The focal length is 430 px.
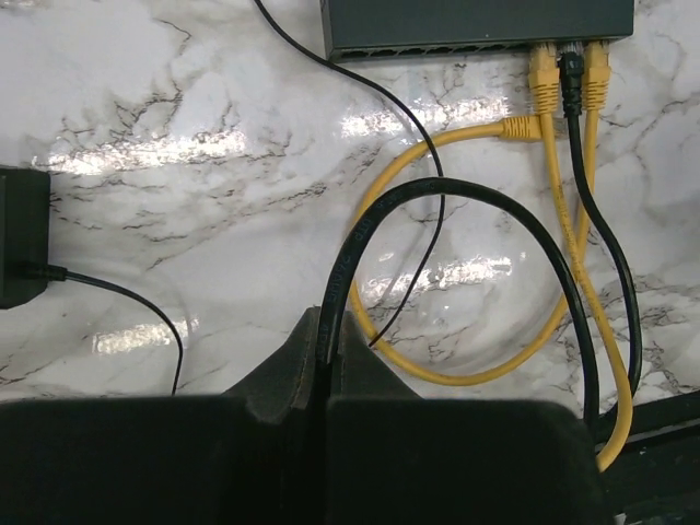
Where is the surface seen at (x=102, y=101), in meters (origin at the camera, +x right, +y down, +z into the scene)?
(-0.117, -0.078, 0.198)

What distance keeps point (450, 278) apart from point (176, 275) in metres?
0.15

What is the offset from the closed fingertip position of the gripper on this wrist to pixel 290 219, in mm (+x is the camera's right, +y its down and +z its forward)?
(-26, -44, 76)

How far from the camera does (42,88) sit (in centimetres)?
19.3

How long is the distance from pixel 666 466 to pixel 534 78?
294 millimetres

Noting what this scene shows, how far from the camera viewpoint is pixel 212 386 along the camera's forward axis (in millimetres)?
232

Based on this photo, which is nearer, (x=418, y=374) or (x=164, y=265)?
(x=164, y=265)

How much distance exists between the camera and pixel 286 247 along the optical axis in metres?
0.23

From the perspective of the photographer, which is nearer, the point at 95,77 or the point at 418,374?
the point at 95,77

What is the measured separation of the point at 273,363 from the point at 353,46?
0.516 feet

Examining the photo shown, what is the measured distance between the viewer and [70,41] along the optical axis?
0.19 meters

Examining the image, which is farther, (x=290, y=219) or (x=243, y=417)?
(x=290, y=219)

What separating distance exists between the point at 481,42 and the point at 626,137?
0.12m

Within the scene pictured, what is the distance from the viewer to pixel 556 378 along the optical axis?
0.907 ft

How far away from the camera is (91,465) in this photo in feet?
0.10

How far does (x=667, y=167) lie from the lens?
26.6cm

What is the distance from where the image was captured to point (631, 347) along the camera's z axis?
0.797ft

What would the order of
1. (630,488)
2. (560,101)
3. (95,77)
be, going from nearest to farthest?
(95,77)
(560,101)
(630,488)

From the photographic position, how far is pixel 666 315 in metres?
0.29

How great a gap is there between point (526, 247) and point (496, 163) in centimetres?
5.4

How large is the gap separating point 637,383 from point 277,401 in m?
0.25

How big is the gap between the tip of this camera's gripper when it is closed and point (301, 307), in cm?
8.8

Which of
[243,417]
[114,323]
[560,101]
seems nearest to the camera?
[243,417]

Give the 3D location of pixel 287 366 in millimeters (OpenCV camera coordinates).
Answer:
(-14, 21, 93)

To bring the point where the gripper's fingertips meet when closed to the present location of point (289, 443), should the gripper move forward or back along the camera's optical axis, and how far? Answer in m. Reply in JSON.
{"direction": "back", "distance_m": 0.097}

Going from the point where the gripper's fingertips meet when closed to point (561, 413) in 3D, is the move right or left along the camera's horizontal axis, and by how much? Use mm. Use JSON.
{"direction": "right", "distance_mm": 23}

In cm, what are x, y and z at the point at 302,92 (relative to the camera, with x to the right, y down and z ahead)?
(-2.5, -8.8, 21.5)
